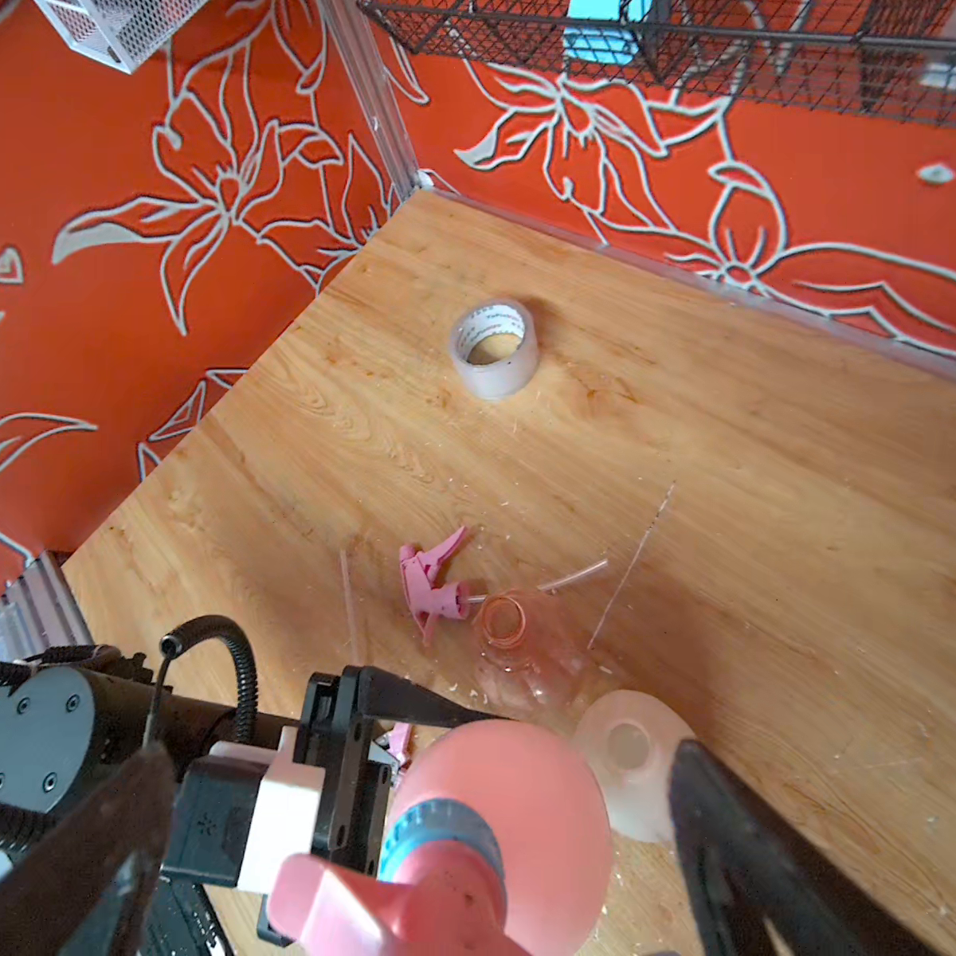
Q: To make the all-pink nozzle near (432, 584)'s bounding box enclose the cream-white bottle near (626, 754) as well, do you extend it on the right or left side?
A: Right.
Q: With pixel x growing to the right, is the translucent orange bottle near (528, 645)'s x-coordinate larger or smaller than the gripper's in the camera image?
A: Larger.
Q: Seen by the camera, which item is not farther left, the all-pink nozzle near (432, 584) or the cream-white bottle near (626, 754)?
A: The cream-white bottle.
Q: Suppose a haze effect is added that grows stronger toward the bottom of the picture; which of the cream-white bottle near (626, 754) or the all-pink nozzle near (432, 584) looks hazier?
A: The cream-white bottle.
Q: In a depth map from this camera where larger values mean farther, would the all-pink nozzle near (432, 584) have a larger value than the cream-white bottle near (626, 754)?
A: Yes.
